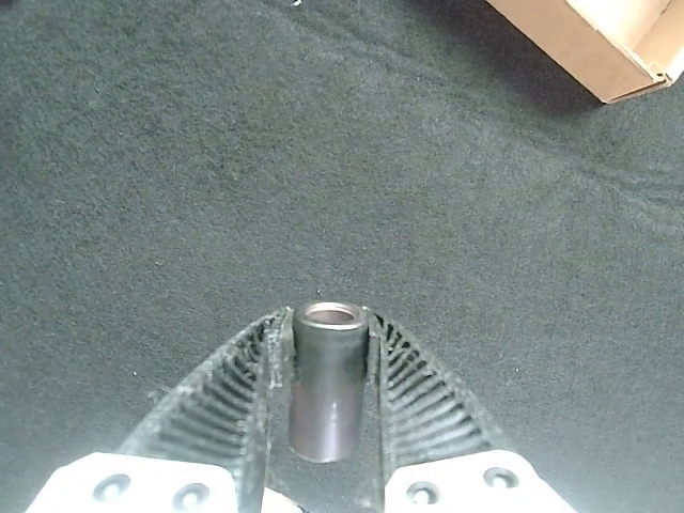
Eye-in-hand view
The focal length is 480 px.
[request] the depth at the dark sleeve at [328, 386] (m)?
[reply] 0.127 metres
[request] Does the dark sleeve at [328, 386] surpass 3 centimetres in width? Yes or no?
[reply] no
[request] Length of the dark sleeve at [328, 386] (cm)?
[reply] 4.3 centimetres
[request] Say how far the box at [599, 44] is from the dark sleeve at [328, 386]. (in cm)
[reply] 19.3 centimetres
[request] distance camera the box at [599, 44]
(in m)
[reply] 0.214 metres
